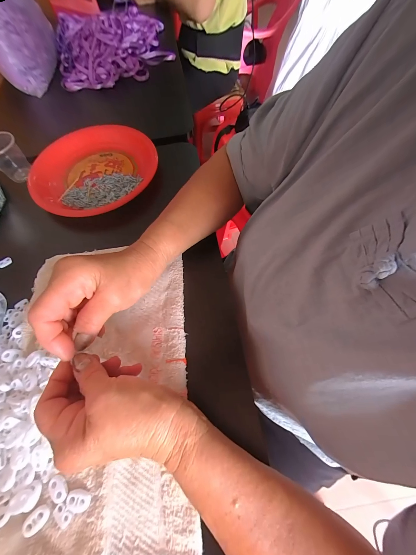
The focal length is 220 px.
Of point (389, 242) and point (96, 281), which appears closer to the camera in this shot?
point (389, 242)

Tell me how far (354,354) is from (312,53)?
1.50 m

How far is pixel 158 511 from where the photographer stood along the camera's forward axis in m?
0.21

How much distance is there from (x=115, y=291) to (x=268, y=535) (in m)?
0.21

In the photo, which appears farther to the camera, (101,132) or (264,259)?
(101,132)

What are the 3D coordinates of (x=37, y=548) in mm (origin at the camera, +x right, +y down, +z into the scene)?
(-152, 241, 195)

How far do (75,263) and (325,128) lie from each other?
241 millimetres

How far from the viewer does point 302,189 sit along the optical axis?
21.1 cm

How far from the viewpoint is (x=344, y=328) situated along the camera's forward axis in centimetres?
17.9

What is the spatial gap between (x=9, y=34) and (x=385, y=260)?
80.0 cm

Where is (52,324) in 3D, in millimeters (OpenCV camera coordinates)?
(-125, 37, 171)

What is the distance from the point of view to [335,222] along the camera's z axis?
18.6 centimetres

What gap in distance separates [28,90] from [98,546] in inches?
32.83

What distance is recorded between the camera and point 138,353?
0.27 meters

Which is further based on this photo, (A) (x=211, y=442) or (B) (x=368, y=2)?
(B) (x=368, y=2)

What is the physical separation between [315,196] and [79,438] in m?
0.27

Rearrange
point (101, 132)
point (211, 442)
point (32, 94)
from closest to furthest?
point (211, 442)
point (101, 132)
point (32, 94)

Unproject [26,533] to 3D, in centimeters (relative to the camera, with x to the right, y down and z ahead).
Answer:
(-16.4, 23.0, 19.7)

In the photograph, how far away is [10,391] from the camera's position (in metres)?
0.24

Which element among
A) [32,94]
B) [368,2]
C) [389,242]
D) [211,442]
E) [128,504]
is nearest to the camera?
[389,242]

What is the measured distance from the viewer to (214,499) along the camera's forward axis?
16.2 cm

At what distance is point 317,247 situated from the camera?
0.20 m

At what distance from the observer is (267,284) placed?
247 mm
